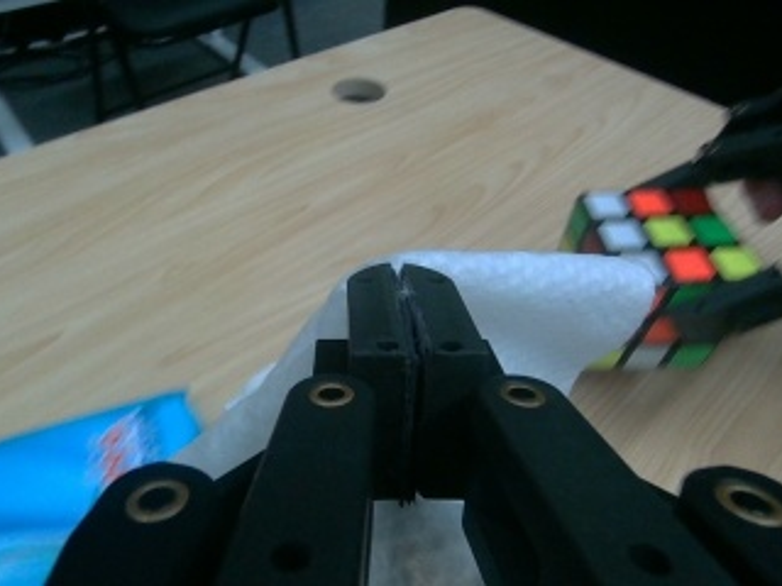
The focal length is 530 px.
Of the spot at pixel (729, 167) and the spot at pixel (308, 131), the spot at pixel (729, 167) is higher.
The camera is 24 cm above the table.
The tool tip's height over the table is 15 cm.
